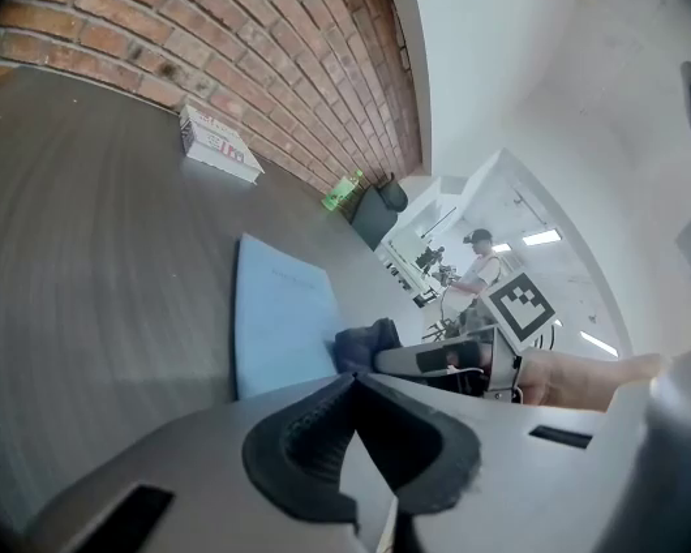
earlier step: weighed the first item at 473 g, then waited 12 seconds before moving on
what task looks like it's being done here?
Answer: handling a light blue book or folder
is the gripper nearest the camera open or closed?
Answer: its black fingertips look closed or nearly closed, meeting at the tips.
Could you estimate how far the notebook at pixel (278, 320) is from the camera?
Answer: 19.2 centimetres
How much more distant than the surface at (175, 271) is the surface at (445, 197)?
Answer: 185.1 centimetres
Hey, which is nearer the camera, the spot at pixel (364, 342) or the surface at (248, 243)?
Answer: the spot at pixel (364, 342)
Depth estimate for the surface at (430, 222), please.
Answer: 243.3 centimetres
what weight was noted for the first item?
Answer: the first item was noted at 473 g.
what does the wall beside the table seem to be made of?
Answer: reddish brick
